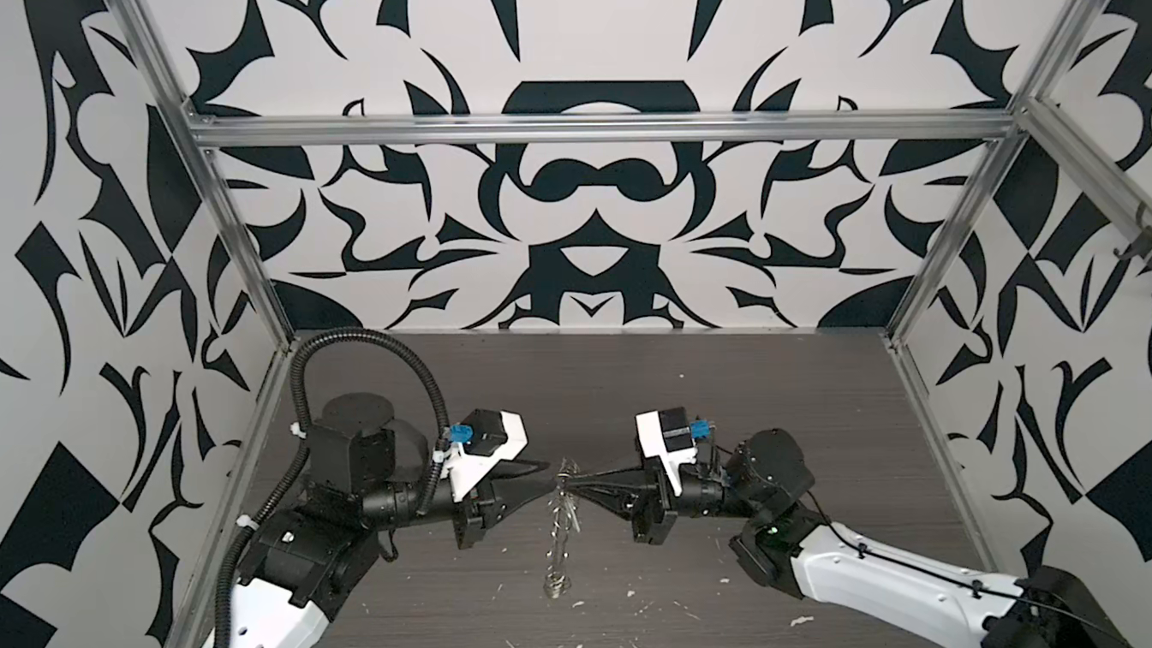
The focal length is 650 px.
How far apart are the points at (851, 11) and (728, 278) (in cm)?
44.9
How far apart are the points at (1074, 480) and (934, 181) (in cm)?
49.4
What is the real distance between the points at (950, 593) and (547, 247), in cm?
81.9
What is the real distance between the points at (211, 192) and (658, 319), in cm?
78.8
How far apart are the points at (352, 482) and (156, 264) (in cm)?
60.4
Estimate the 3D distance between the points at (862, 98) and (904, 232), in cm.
27.5
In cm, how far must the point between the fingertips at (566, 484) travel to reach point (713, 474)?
14.5
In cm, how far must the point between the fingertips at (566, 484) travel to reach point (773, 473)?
19.8
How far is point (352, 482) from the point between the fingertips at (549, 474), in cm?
20.1
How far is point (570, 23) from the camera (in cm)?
85.2
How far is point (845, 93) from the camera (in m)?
0.940
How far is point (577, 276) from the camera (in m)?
1.184
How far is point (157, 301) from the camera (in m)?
0.904
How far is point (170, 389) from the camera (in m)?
0.943
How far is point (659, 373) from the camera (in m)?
1.168
